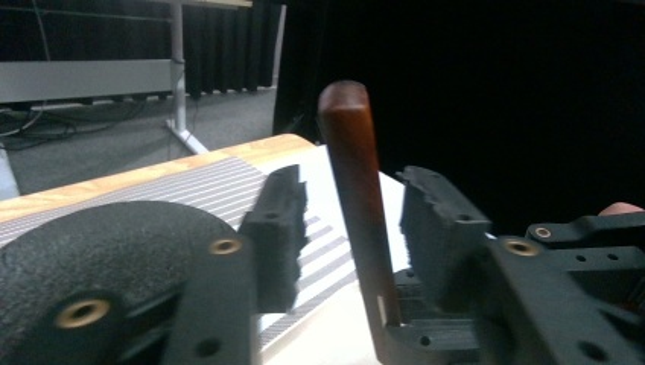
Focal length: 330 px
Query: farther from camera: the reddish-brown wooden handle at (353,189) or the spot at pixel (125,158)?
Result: Farther: the spot at pixel (125,158)
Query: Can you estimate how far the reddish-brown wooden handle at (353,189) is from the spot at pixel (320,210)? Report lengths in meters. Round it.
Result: Straight line: 0.35 meters.
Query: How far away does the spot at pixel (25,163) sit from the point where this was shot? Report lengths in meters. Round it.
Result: About 1.37 meters.
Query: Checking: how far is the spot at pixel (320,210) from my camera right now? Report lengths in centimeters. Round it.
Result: Roughly 43 centimeters.
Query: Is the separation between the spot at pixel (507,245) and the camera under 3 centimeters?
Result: no
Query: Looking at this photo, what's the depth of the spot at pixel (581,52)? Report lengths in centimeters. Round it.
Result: Roughly 70 centimeters.
